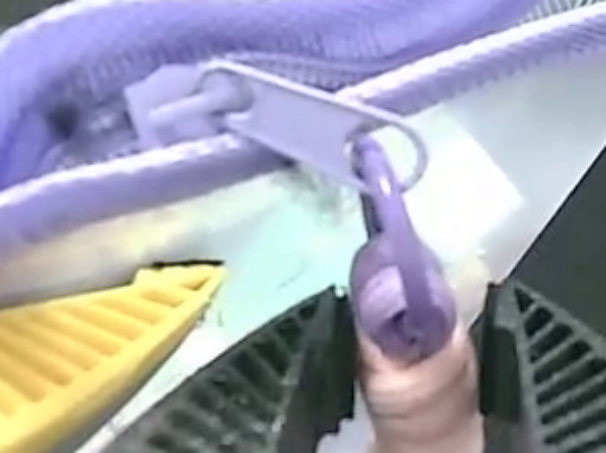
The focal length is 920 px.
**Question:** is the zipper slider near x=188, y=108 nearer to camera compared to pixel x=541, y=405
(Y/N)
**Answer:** N

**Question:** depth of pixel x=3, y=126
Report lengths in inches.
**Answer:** Approximately 5.0 inches

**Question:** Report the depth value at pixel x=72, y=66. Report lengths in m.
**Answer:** Approximately 0.126 meters

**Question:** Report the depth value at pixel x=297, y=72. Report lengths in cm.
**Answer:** Approximately 13.5 centimeters

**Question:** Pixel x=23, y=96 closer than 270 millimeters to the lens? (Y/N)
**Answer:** Y

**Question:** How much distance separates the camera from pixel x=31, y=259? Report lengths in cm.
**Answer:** Approximately 13.2 centimeters

